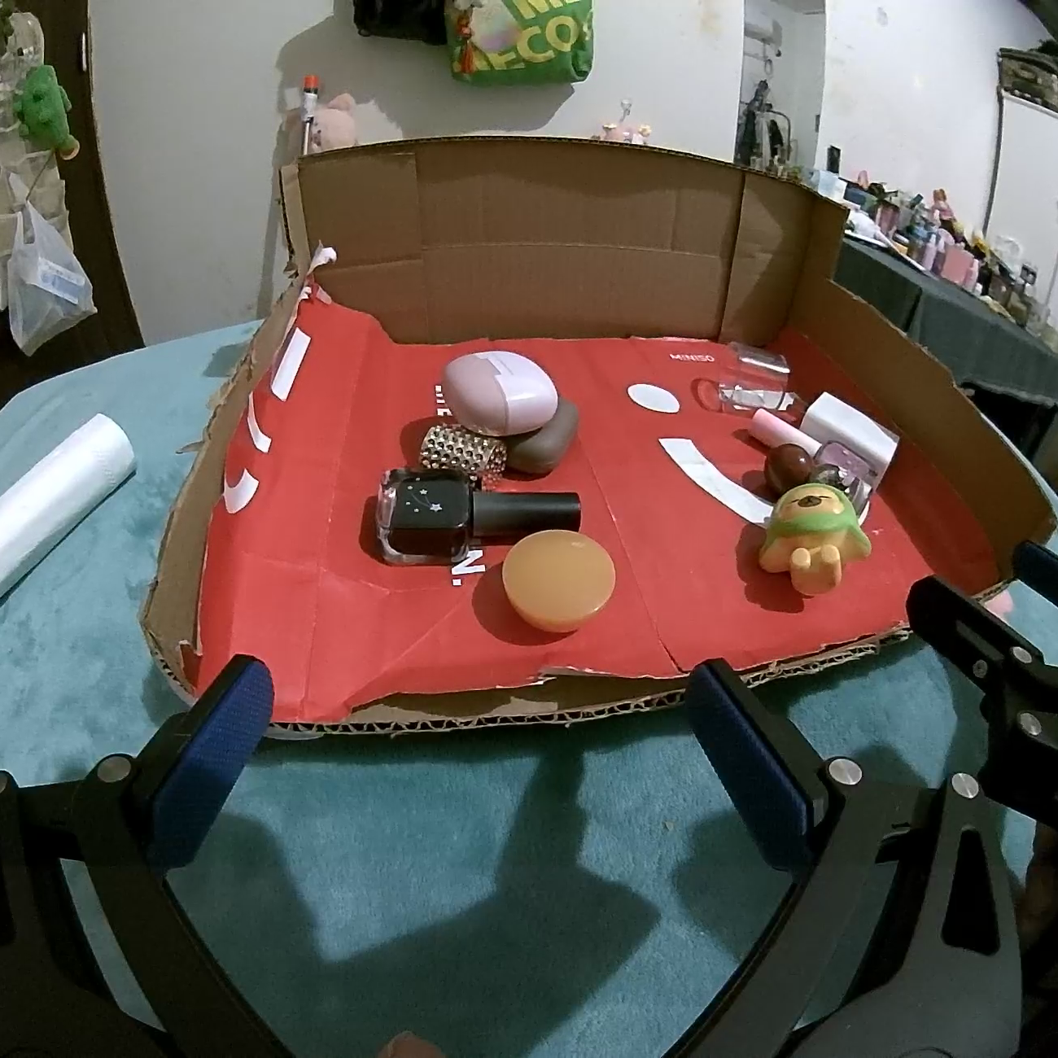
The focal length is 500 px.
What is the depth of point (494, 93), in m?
0.881
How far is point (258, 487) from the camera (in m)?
0.177
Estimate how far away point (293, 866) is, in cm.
11.1
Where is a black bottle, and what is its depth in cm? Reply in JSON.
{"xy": [432, 516], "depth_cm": 17.8}
